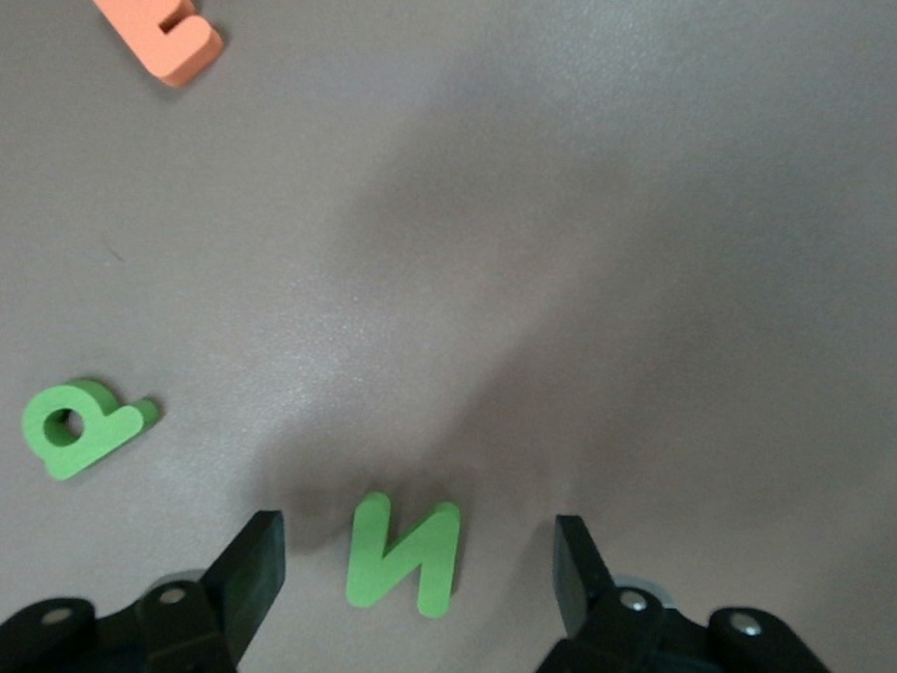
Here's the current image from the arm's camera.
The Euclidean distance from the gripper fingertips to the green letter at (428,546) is 1.4cm.
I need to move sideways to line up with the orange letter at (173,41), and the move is 6.3cm left.
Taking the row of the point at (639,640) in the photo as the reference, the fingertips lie above it.
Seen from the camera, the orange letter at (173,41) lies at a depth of 14.1cm.
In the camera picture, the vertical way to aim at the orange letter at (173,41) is up.
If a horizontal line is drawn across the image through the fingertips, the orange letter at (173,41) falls above it.
